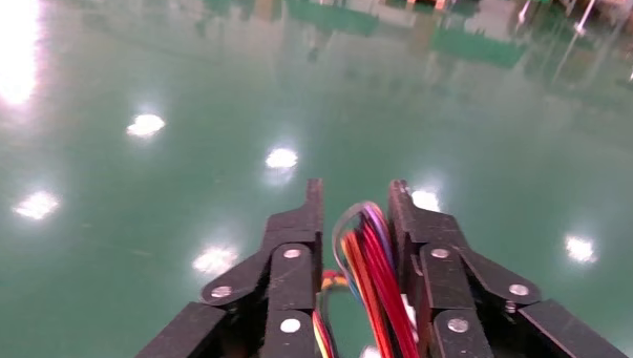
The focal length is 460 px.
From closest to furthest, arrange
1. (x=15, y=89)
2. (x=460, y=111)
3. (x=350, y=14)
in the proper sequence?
(x=15, y=89), (x=460, y=111), (x=350, y=14)

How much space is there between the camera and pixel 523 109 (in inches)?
133.93

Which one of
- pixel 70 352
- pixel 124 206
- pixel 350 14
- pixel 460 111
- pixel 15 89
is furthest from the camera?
pixel 350 14

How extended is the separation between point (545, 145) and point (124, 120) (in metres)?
2.528

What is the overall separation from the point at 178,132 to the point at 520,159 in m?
1.943

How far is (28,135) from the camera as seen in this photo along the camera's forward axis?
2.011 meters

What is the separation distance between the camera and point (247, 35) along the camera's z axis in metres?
3.612

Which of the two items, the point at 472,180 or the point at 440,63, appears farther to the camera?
the point at 440,63

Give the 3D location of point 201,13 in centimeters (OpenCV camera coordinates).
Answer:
(-95.8, -137.9, 385.6)

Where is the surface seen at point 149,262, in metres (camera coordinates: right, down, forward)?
(-0.555, 0.280, 1.528)

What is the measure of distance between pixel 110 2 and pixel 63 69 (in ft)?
4.460

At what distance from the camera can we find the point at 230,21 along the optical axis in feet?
12.573

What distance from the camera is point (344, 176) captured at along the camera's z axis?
2.204 meters

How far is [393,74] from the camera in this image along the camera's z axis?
3.508m

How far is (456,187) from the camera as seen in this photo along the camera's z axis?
7.588 ft

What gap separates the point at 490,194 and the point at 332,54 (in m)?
1.844

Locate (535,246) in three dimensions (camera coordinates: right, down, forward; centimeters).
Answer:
(98.3, 30.1, 201.2)

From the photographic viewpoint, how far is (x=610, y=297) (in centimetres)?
181.4

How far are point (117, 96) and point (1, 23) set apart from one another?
1200mm

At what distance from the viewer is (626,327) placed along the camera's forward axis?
168.1 centimetres

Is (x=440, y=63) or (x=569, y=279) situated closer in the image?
(x=569, y=279)

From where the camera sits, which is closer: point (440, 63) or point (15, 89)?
point (15, 89)

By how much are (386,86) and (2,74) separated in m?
2.305
